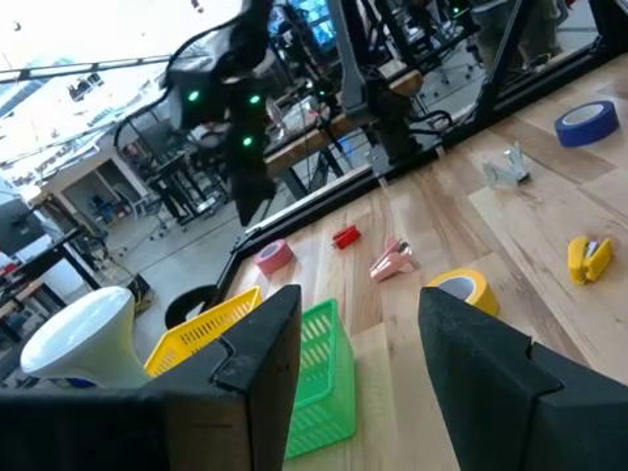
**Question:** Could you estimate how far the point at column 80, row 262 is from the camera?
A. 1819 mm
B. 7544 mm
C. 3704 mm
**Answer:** C

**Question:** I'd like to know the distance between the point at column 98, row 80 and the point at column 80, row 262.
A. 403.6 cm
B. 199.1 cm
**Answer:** B

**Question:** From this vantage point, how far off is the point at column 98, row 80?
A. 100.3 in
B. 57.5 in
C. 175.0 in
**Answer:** C

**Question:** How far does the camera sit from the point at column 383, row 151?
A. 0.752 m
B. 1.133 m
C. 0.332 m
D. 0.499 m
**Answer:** A

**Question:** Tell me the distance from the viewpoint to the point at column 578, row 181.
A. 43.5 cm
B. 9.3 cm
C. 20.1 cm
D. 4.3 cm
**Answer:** A

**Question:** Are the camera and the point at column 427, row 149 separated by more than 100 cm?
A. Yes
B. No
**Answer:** B

